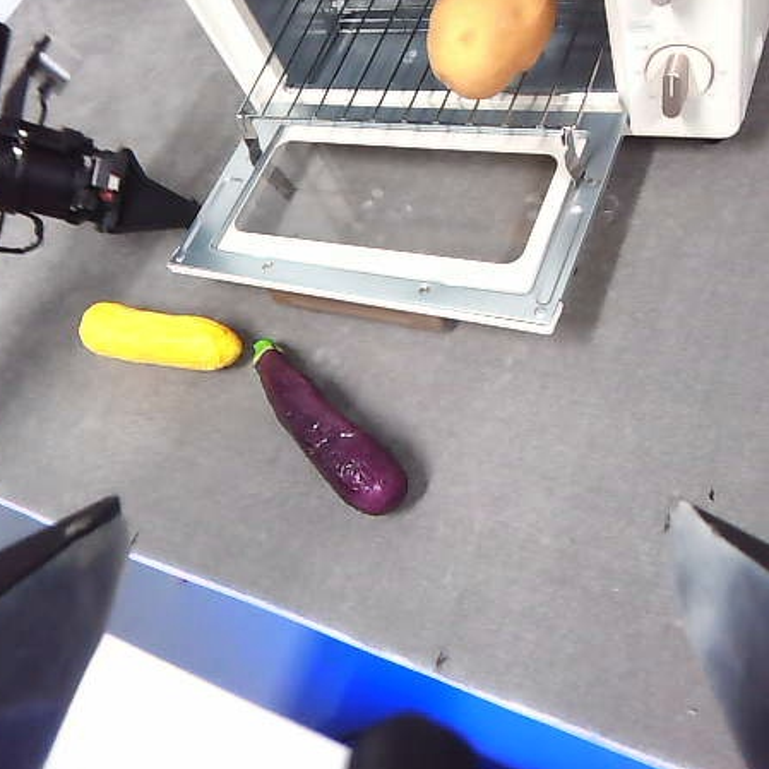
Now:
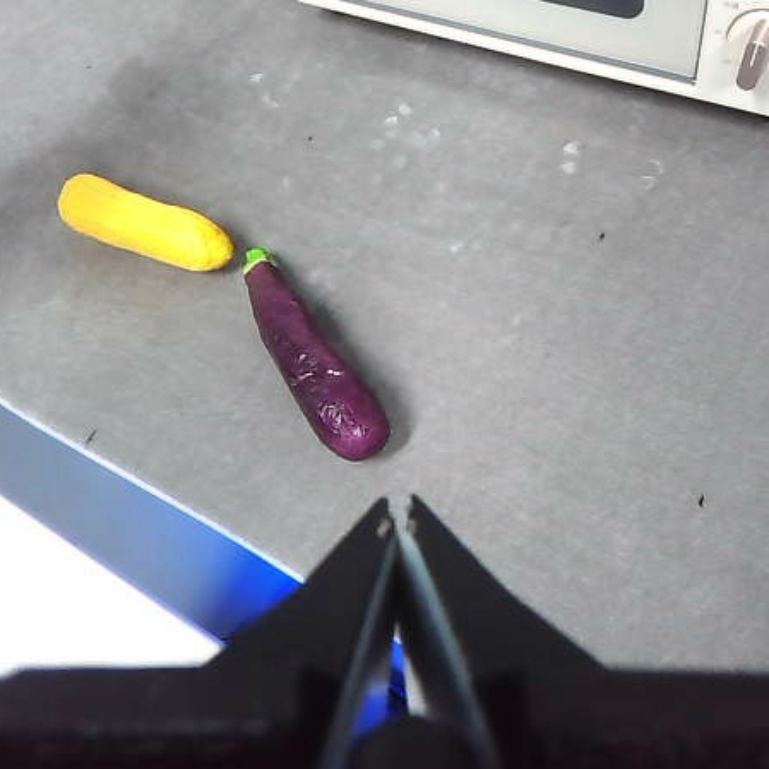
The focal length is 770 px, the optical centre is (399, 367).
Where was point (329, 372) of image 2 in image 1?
[342, 435]
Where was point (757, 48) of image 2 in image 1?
[672, 79]
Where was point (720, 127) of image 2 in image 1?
[664, 156]
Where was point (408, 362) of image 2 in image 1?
[416, 416]
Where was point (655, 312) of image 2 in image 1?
[635, 329]
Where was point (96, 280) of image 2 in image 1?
[122, 395]
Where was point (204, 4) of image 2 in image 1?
[188, 139]
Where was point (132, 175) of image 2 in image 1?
[144, 297]
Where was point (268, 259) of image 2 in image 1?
[274, 347]
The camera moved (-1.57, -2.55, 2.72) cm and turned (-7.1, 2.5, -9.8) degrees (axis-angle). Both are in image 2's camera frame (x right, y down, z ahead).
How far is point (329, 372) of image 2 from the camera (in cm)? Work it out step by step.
Match in image 1: (342, 435)
Lens distortion: small
Corrected for the turn = (342, 435) rotated by (7.1, -2.5, 9.8) degrees = (306, 326)
Parallax in y = 326 − 372 = -46 px
Pixels from centre = 326 − 367 = -41 px
Depth = (focal length × move down − pixels from centre × move ahead) / parallax = (770 × (-2.55) − (-41) × 2.72) / (-46) = (-1963.5 − (-111.52)) / (-46) = -1851.98 / (-46) = 40.3 cm
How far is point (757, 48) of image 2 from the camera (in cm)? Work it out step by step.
Match in image 1: (672, 79)
Lens distortion: small
Corrected for the turn = (672, 79) rotated by (7.1, -2.5, 9.8) degrees = (703, 22)
Parallax in x = 703 − 757 = -54 px
Pixels from centre = 703 − 399 = 304 px
Depth = (focal length × move right − pixels from centre × move ahead) / parallax = (770 × (-1.57) − 304 × 2.72) / (-54) = (-1208.9 − 826.88) / (-54) = -2035.78 / (-54) = 37.7 cm
